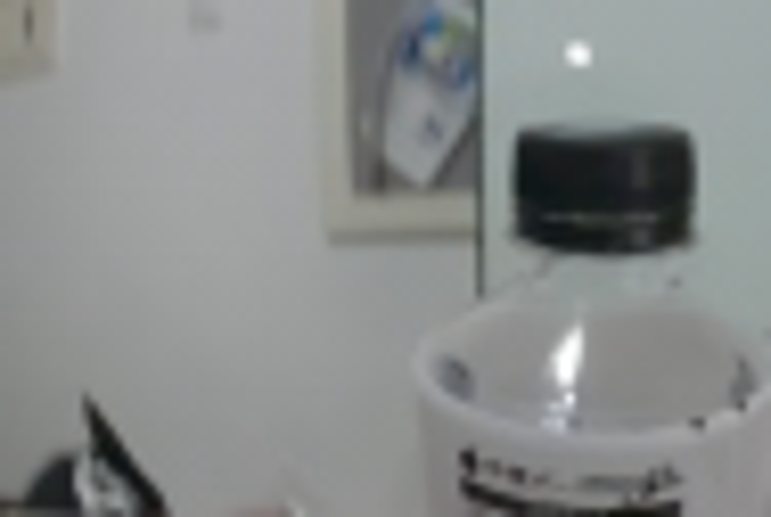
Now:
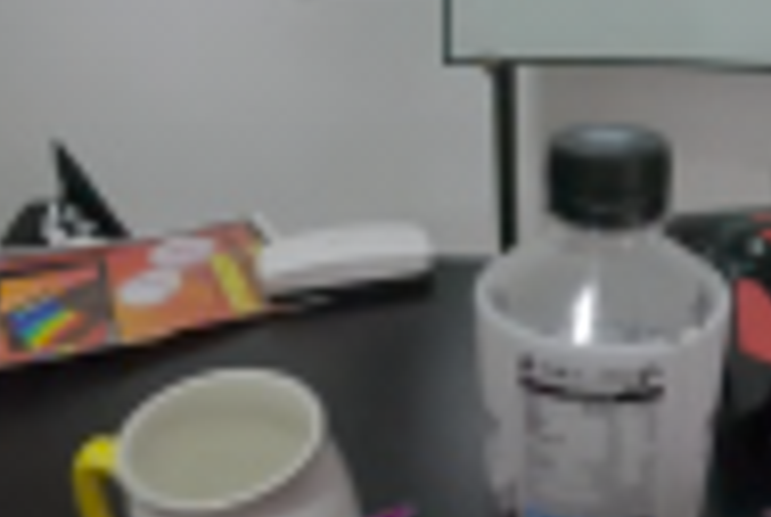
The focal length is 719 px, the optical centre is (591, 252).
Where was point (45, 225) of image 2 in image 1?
[77, 479]
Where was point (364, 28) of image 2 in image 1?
[398, 283]
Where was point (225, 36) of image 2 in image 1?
[257, 282]
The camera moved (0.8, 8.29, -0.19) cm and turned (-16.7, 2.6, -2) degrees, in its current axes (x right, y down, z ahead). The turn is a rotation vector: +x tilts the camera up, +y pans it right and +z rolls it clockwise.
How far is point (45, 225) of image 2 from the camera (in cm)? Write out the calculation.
In image 1: (77, 479)
Lens distortion: too large to triangulate
Estimated depth ≈ 63.8 cm
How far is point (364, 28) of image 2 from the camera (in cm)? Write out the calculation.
In image 1: (398, 283)
Lens distortion: too large to triangulate
Estimated depth ≈ 119.0 cm
